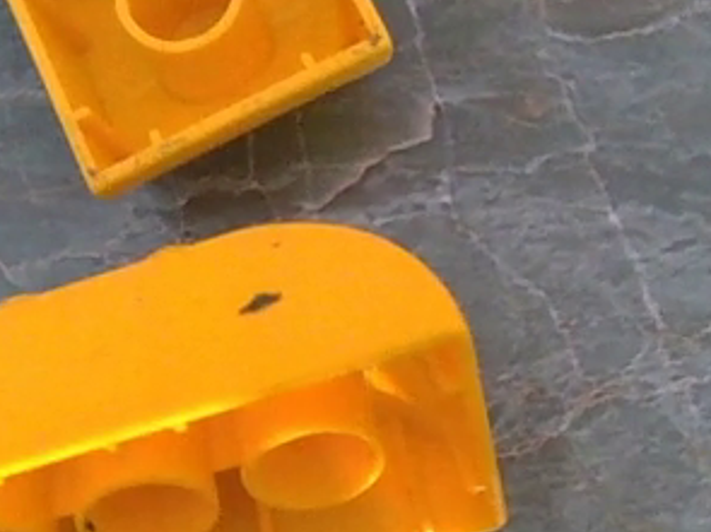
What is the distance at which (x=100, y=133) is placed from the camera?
9.3 cm

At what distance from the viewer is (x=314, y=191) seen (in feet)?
0.365

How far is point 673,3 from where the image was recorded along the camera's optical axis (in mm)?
112

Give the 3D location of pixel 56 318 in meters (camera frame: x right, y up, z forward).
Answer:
(-0.026, -0.005, 0.081)

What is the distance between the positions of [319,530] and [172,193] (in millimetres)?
44

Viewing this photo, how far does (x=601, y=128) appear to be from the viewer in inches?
4.33

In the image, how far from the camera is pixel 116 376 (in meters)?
0.075

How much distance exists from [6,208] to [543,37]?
2.65 inches

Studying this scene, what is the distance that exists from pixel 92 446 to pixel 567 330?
56 mm

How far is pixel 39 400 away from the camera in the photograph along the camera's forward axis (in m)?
0.075

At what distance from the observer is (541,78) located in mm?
112

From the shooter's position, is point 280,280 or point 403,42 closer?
point 280,280

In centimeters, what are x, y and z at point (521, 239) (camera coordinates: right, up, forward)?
(1.9, 0.3, 10.8)

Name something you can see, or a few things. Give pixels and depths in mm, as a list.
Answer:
- curved yellow brick (128,427): 71 mm

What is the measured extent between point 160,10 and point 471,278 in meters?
0.044

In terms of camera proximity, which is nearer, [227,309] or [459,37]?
[227,309]

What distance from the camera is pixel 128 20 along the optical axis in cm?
9.3
